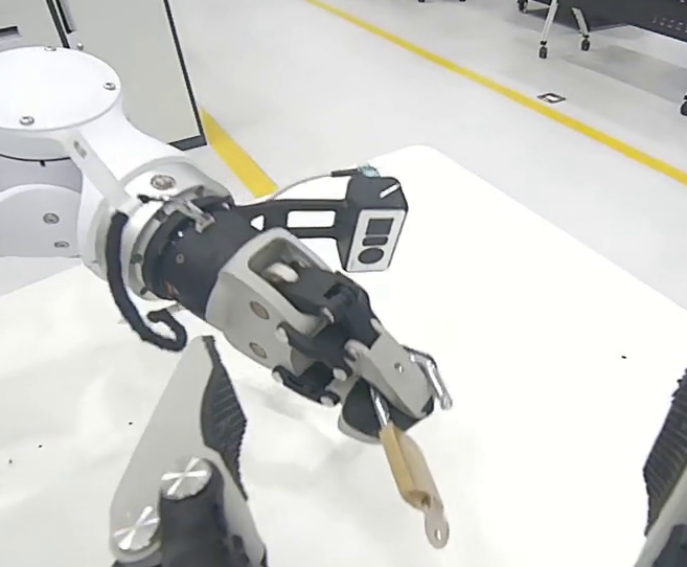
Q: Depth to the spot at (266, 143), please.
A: About 2479mm.
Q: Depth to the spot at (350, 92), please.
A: About 2853mm.
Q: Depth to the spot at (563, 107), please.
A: About 2489mm.
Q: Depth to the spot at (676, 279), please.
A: About 1465mm.
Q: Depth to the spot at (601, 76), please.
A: About 2757mm.
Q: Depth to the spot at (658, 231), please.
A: About 1662mm.
